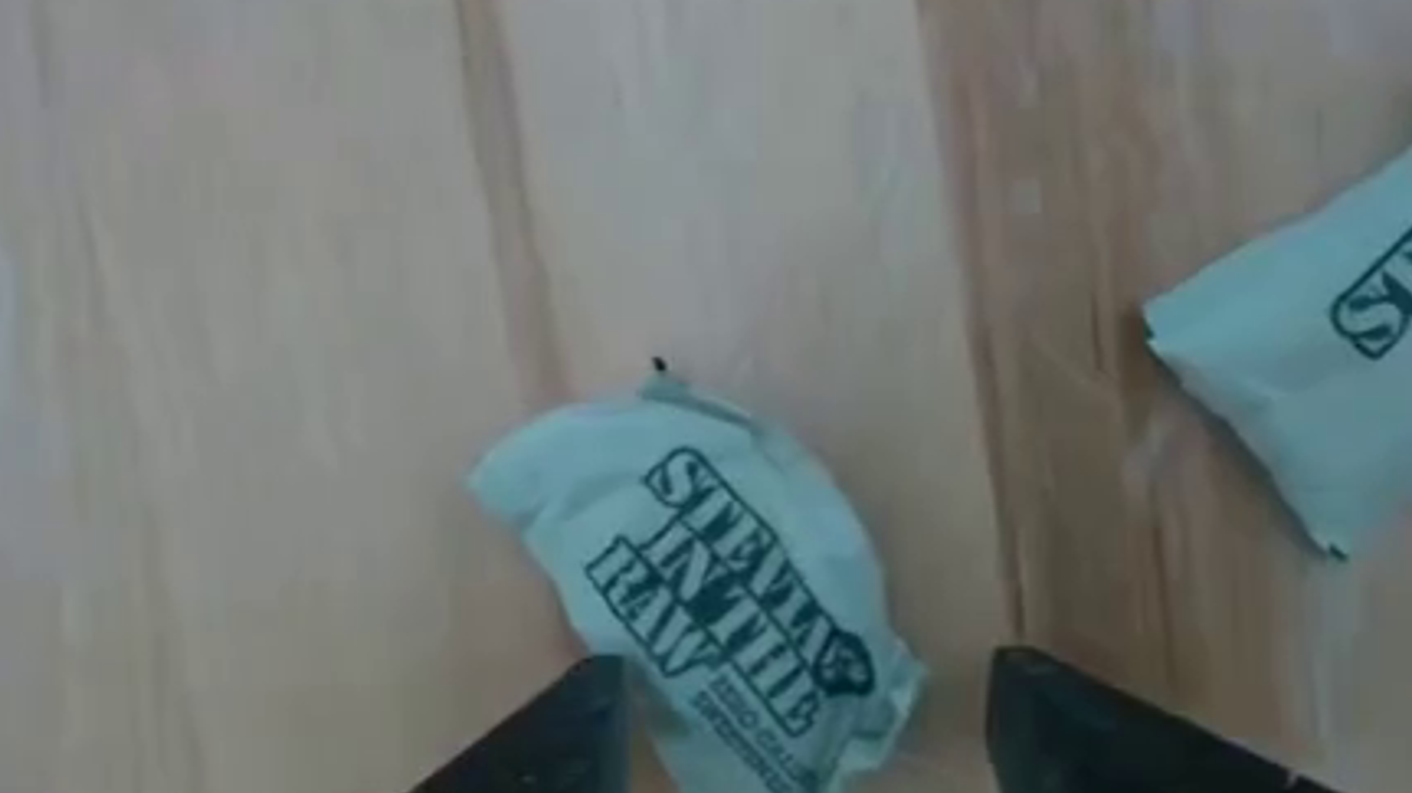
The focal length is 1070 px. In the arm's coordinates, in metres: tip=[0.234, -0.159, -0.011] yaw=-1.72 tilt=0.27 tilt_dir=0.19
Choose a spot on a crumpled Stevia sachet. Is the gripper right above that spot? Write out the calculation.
Crumpled Stevia sachet: pixel (715, 611)
Going straight down, the gripper lands at: (804, 685)
Gap right in the picture ≈ -0.008 m
Gap up in the picture ≈ 0.009 m
Picture right, in the arm's axes = (cos(yaw), sin(yaw)) = (cos(-1.72), sin(-1.72)) = (-0.149, -0.989)
Picture up, in the arm's axes = (-sin(yaw), cos(yaw)) = (0.989, -0.149)
Move = gap right · picture right + gap up · picture up = -0.008 · (-0.149, -0.989) + 0.009 · (0.989, -0.149) = (0.010, 0.007) m
New position = tip + move = (0.234, -0.159) + (0.010, 0.007) = (0.244, -0.152) m
Length of the move = √(0.010² + 0.007²) = 0.012 m
Lined up (within 0.02 m)? 0.012 < 0.02, so yes
